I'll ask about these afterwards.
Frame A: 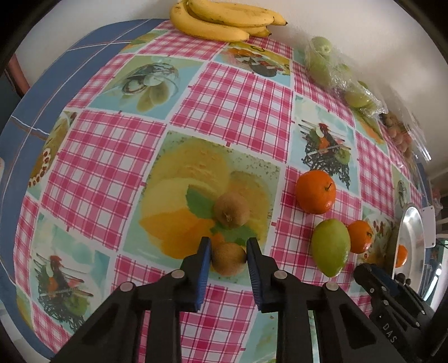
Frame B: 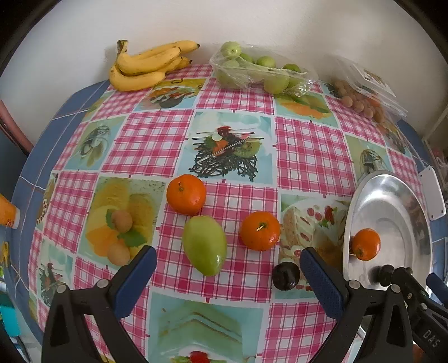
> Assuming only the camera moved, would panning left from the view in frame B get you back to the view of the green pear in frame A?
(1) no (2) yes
(2) yes
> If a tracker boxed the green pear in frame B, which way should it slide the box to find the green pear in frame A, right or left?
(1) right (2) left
(1) right
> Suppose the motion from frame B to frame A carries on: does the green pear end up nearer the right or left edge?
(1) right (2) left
(1) right
